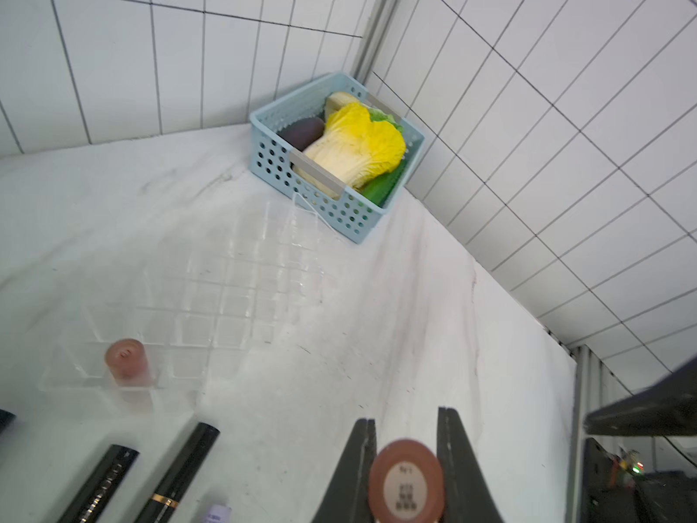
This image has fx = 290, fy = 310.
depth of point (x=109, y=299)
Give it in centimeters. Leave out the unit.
29.3
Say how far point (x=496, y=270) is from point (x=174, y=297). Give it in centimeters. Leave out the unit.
58.7
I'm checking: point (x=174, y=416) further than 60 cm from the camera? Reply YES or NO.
NO.
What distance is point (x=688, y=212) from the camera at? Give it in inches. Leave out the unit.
14.8
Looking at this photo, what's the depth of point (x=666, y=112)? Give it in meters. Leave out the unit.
0.356
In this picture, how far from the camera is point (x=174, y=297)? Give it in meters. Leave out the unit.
0.313
